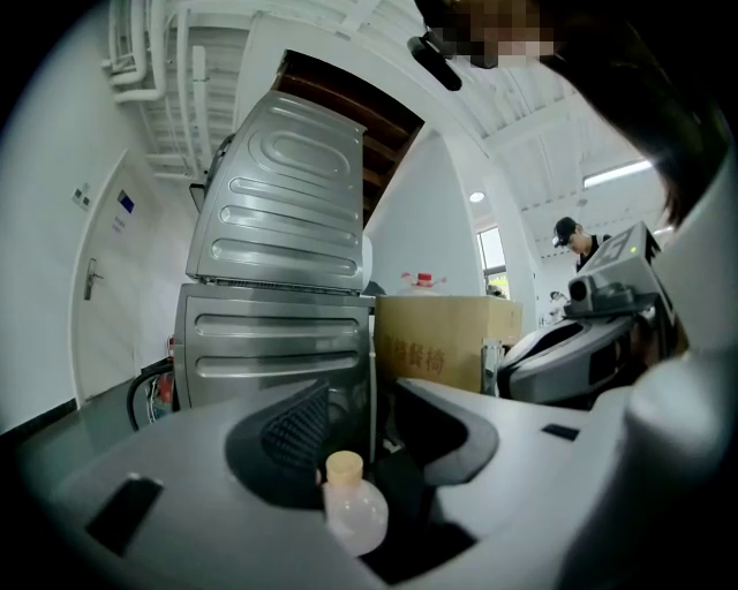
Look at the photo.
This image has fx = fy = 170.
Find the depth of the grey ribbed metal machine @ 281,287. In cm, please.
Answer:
40.1 centimeters
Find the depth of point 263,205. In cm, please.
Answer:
37.9 centimeters
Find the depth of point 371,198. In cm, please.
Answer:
168.6 centimeters
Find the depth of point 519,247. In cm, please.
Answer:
135.8 centimeters
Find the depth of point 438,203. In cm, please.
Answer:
120.6 centimeters
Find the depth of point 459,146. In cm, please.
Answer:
123.8 centimeters
